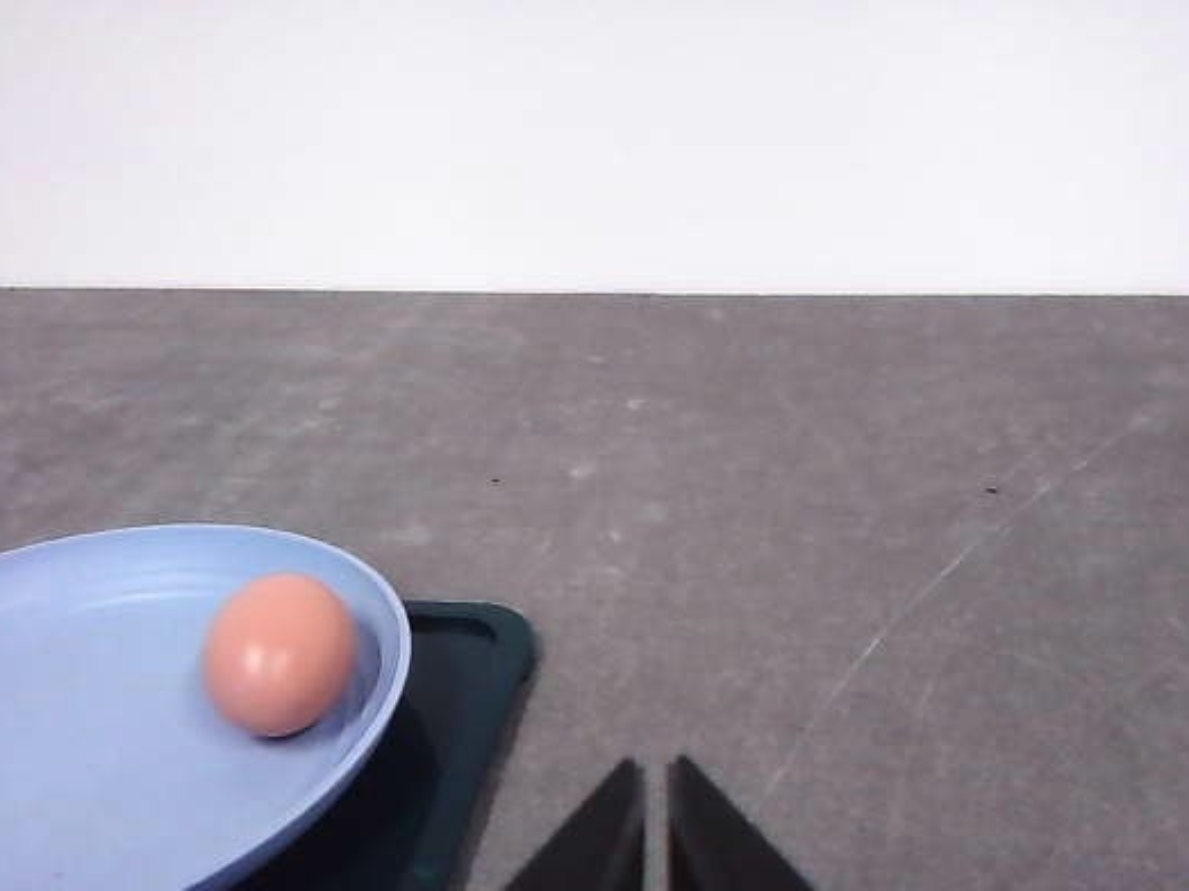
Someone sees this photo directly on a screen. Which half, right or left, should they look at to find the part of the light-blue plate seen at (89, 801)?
left

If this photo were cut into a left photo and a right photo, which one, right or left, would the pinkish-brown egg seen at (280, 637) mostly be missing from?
right

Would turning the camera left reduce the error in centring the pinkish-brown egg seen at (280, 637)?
yes

